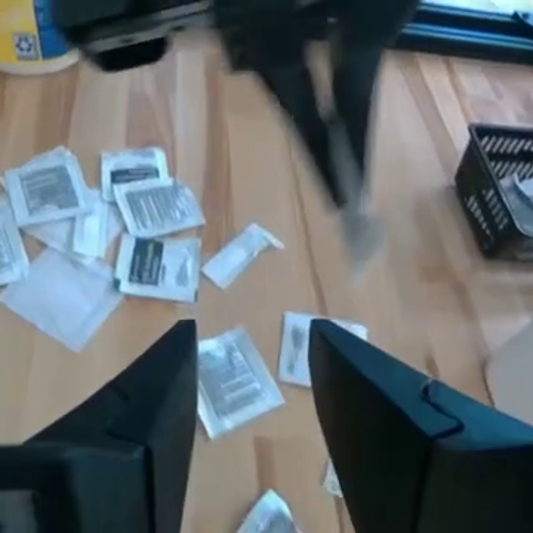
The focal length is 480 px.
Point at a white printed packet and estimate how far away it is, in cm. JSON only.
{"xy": [239, 393], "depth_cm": 29.1}
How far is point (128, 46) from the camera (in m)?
0.197
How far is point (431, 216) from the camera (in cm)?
39.9
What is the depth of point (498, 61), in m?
0.549
